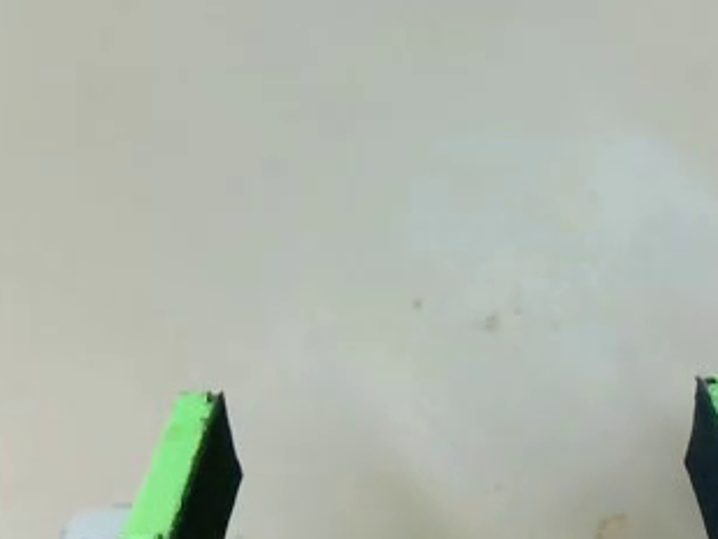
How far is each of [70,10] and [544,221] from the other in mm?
221

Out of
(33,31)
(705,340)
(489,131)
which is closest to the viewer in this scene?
(705,340)

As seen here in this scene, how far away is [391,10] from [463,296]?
0.111 metres

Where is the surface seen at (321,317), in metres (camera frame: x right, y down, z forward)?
(-0.013, 0.017, 0.294)

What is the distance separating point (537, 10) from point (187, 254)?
0.517 ft

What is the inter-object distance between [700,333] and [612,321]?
0.030 metres

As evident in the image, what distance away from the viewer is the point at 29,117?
339 millimetres

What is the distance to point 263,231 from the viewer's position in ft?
0.998

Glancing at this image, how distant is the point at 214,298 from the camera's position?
0.305 m

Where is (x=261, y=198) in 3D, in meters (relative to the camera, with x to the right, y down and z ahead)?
(-0.036, -0.025, 0.307)

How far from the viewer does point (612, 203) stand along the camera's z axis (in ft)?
0.907

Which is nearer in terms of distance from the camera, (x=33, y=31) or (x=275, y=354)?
(x=275, y=354)

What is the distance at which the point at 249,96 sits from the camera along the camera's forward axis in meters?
0.315

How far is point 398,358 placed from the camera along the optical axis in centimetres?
28.5

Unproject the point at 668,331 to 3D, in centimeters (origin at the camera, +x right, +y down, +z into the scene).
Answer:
(10.1, 2.1, 26.5)

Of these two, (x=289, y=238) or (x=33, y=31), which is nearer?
(x=289, y=238)

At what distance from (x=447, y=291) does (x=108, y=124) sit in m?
0.153

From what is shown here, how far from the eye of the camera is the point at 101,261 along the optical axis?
31.8 cm

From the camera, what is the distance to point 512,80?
29.2 cm

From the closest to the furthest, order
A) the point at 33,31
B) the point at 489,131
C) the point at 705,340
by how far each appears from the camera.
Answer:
the point at 705,340 → the point at 489,131 → the point at 33,31

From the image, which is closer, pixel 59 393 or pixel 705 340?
pixel 705 340

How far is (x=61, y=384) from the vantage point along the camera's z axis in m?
0.314

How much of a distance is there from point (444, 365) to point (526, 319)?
0.031m
